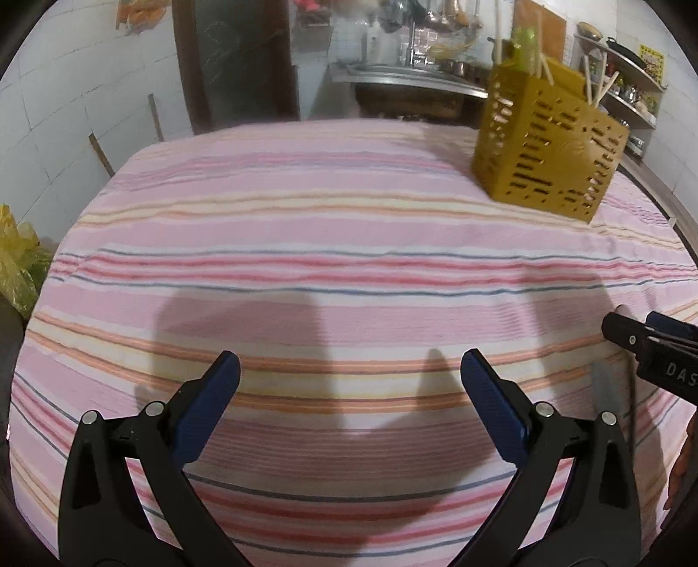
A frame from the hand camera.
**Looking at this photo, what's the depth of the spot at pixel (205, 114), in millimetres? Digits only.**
1181

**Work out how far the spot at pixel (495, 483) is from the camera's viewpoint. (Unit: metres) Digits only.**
0.082

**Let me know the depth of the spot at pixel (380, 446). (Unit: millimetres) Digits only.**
99

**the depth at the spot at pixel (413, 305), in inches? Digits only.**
5.7

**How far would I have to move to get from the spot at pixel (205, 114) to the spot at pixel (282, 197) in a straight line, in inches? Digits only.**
60.1

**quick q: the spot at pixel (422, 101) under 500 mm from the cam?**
No.

